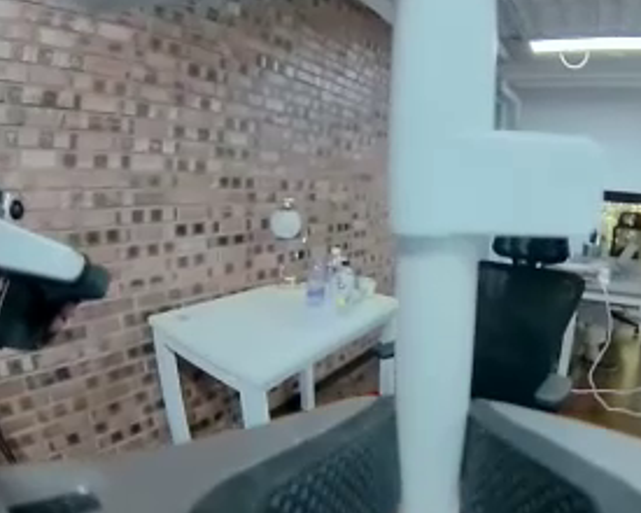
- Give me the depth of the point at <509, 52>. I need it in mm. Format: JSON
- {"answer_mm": 2671}
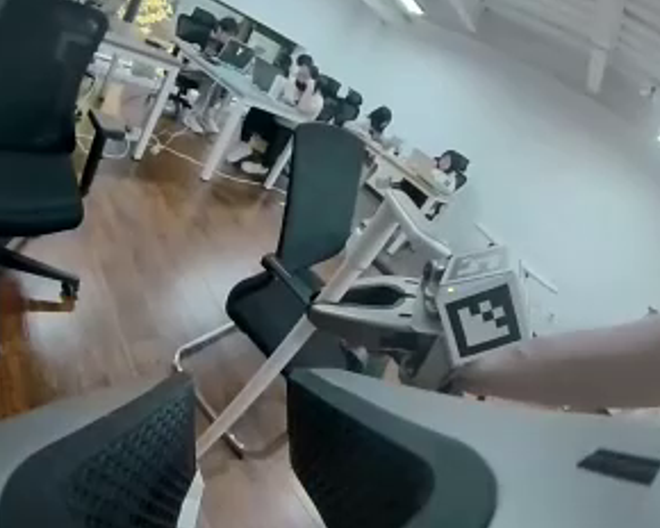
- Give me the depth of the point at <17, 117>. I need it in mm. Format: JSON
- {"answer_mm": 718}
